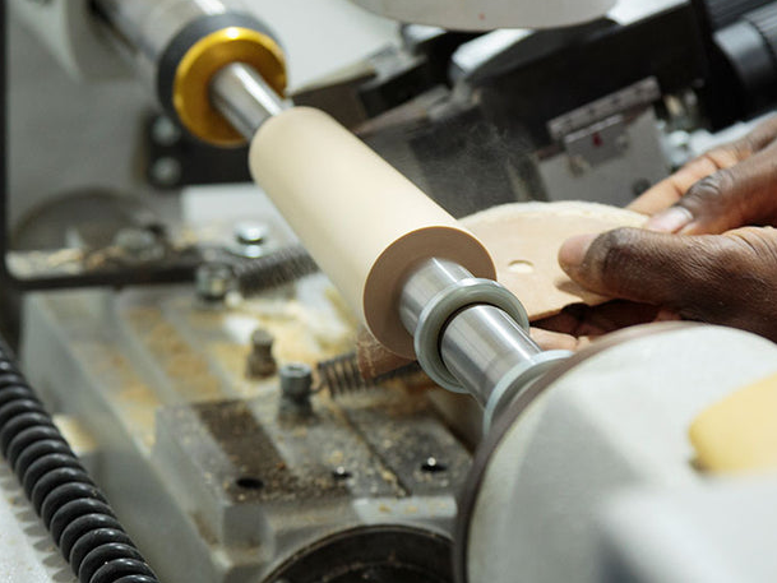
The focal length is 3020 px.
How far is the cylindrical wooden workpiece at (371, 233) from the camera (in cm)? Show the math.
Opposite edges: (312, 108), (482, 277)
Real span ≈ 8.6 cm
Apparent span = √((482 − 312)² + (277 − 108)²) = 240 px
Distance from the camera = focal length × real span ÷ apparent span = 3020 × 8.6 ÷ 240 = 108.2 cm
